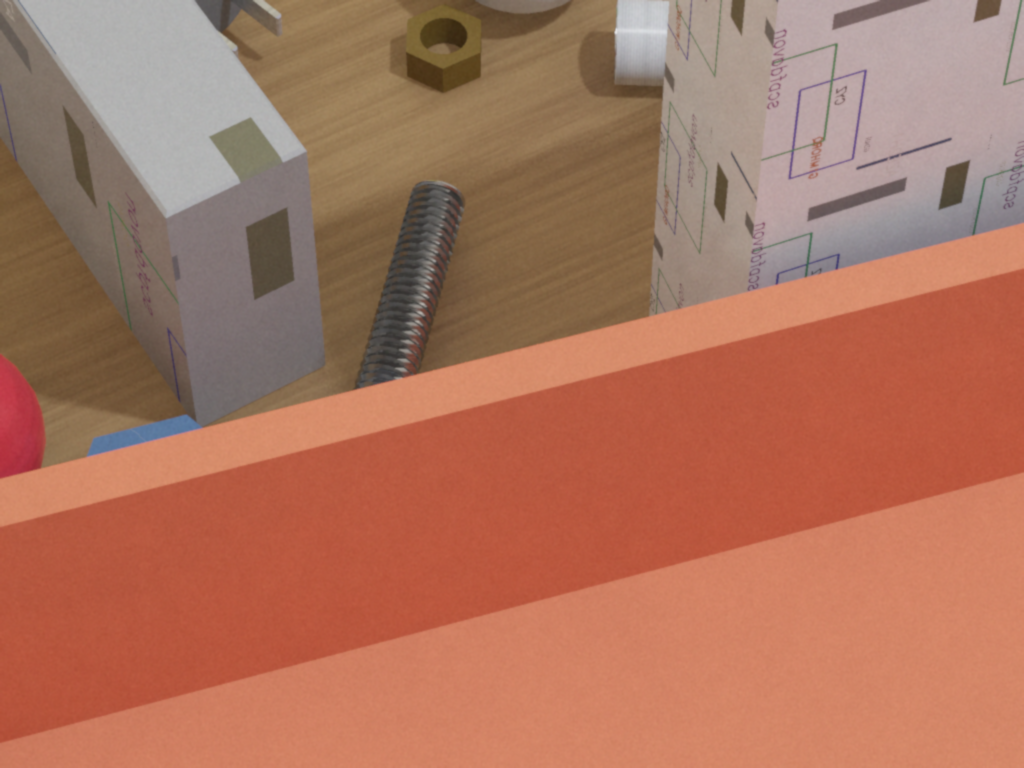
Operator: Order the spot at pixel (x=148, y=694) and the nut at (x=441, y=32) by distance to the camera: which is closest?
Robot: The spot at pixel (x=148, y=694)
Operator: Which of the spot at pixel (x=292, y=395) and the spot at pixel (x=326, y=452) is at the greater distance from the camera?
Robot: The spot at pixel (x=292, y=395)
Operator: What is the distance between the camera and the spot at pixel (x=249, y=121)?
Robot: Approximately 57.0 cm
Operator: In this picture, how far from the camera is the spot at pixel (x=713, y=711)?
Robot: Approximately 57.7 cm
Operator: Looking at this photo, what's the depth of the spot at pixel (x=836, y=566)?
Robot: Approximately 59.5 cm
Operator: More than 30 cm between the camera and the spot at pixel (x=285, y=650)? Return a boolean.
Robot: True
